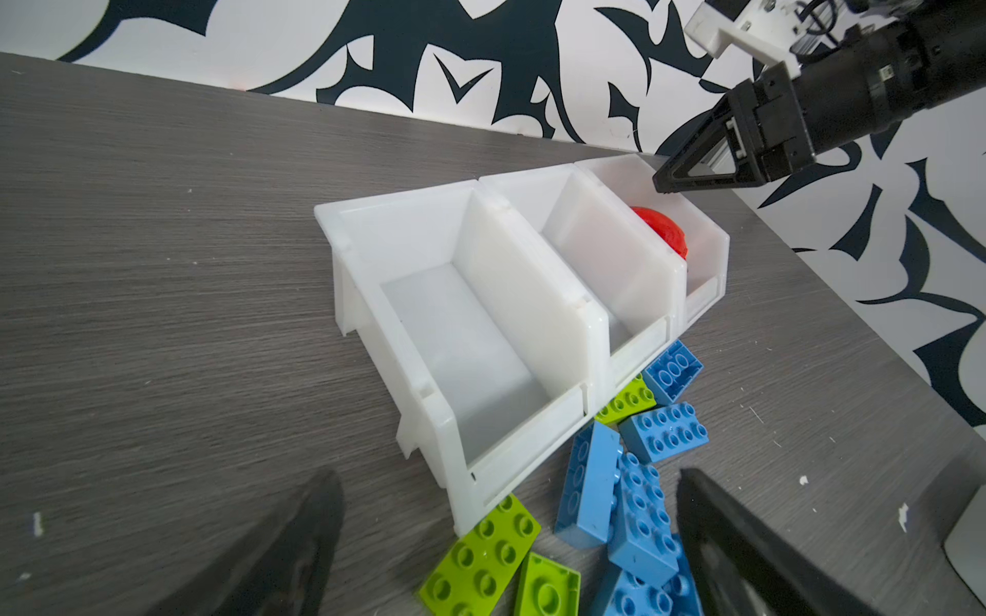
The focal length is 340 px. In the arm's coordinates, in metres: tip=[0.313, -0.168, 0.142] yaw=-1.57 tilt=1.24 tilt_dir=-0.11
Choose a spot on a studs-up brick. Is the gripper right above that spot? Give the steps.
Studs-up brick: at (463, 586)
Where the gripper would land: (425, 566)
Error right in the image ≈ 0.017 m
Error up in the image ≈ -0.009 m
Image right, in the arm's axes = (cos(yaw), sin(yaw)) = (cos(-1.57), sin(-1.57)) = (0.001, -1.000)
Image up, in the arm's axes = (-sin(yaw), cos(yaw)) = (1.000, 0.001)
Move = error right · image right + error up · image up = 0.017 · (0.001, -1.000) + (-0.009) · (1.000, 0.001) = (-0.009, -0.017) m
New position = tip + move = (0.313, -0.168) + (-0.009, -0.017) = (0.304, -0.185) m
Distance to move = √((-0.009)² + (-0.017)²) = 0.019 m
Lined up (within 0.02 m)? 0.019 < 0.02, so yes
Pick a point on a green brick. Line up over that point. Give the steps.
Green brick: at (549, 582)
Where the gripper would land: (425, 566)
Error right in the image ≈ 0.067 m
Error up in the image ≈ -0.005 m
Image right, in the arm's axes = (cos(yaw), sin(yaw)) = (cos(-1.57), sin(-1.57)) = (0.001, -1.000)
Image up, in the arm's axes = (-sin(yaw), cos(yaw)) = (1.000, 0.001)
Move = error right · image right + error up · image up = 0.067 · (0.001, -1.000) + (-0.005) · (1.000, 0.001) = (-0.005, -0.067) m
New position = tip + move = (0.313, -0.168) + (-0.005, -0.067) = (0.308, -0.235) m
Distance to move = √((-0.005)² + (-0.067)²) = 0.067 m
Lined up already (within 0.02 m)? 0.067 ≥ 0.02, so no
